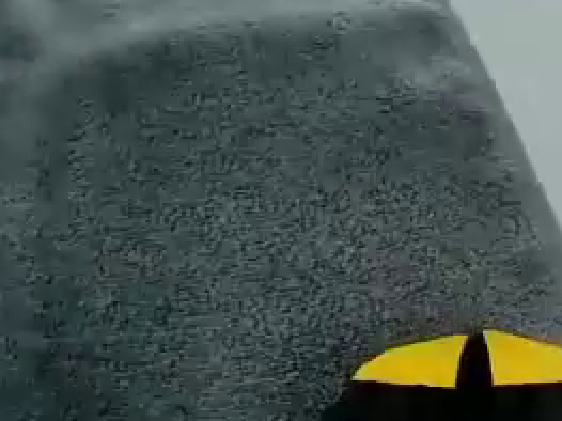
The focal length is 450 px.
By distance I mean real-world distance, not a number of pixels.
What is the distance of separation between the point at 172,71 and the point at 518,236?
13.0 cm

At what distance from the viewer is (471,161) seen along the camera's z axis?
14.2 centimetres

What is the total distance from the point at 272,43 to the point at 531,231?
0.368 ft

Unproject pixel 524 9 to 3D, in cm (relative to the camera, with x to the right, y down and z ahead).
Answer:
(10.9, -9.4, 17.2)

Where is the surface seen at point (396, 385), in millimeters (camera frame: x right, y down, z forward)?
(21, 37, 87)

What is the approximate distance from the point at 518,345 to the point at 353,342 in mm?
46

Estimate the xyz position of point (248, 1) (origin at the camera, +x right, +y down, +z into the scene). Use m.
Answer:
(-0.017, -0.078, 0.163)

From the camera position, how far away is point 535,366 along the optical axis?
3.13 inches

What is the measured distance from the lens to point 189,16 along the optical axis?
0.159 m

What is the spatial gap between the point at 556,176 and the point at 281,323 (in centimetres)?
11.2

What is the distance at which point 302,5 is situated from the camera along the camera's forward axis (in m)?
0.164

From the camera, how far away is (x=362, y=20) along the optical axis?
0.162 metres

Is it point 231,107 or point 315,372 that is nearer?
point 315,372

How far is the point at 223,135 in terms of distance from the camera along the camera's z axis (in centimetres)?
14.3

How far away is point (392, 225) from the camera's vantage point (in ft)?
0.439

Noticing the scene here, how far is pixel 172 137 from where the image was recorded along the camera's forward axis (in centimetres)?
14.3

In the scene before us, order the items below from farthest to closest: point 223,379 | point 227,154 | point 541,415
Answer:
point 227,154 → point 223,379 → point 541,415

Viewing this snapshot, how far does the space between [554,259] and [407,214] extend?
0.052 meters

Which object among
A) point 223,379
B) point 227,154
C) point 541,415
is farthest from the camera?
point 227,154

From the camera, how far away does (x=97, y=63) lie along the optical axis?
0.498 feet

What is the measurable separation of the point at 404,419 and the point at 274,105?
105 millimetres
